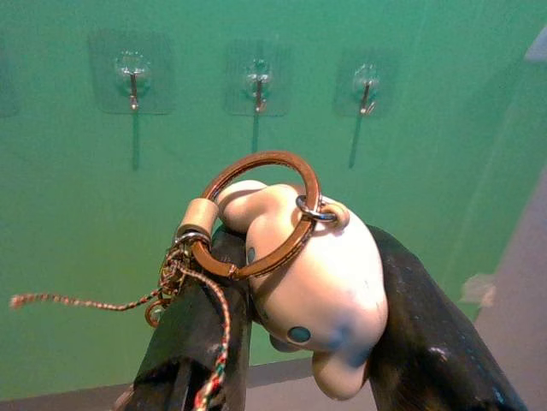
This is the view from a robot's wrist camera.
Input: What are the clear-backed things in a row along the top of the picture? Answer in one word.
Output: Hooks
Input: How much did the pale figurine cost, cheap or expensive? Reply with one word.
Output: Unknown
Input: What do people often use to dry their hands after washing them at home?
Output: A towel
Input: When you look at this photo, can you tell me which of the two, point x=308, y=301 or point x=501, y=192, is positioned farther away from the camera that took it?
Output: point x=501, y=192
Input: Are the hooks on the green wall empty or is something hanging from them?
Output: The hooks that can be seen are empty.
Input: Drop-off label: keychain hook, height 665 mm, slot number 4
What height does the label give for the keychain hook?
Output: The label gives a height of 665 mm.
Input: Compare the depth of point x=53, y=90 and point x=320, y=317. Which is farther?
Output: point x=53, y=90
